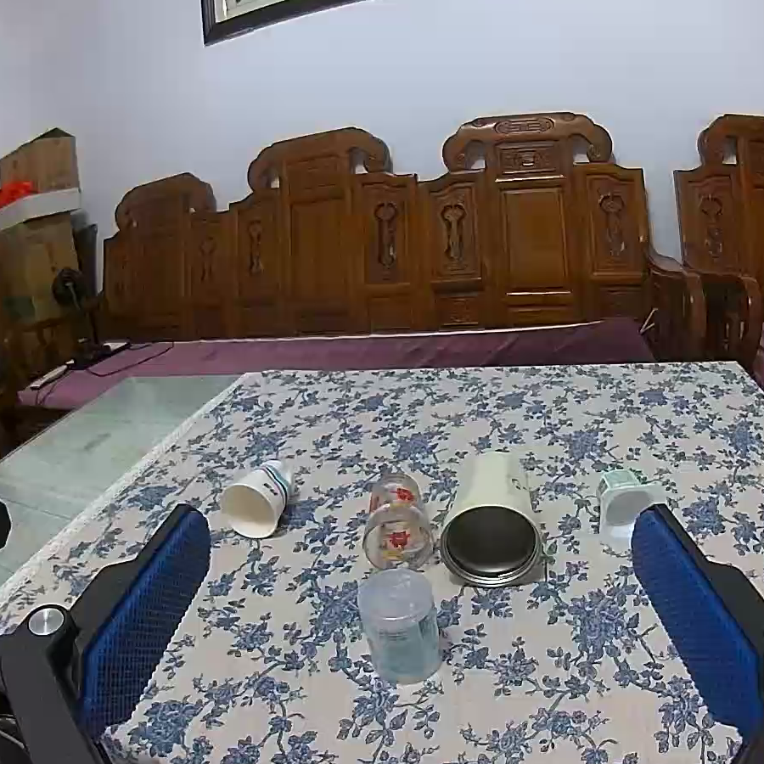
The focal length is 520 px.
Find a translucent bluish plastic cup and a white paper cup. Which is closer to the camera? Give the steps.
Translucent bluish plastic cup: at (399, 624), depth ≈ 33.3 cm
White paper cup: at (256, 497), depth ≈ 54.0 cm
Compare the depths: 33.3 < 54.0
Answer: translucent bluish plastic cup
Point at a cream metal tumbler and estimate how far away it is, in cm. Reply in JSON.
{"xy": [492, 520], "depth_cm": 47.5}
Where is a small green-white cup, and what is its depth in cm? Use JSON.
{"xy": [621, 495], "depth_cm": 47.2}
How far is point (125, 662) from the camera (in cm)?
7.1
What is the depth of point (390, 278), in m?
1.649
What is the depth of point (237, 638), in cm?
40.6
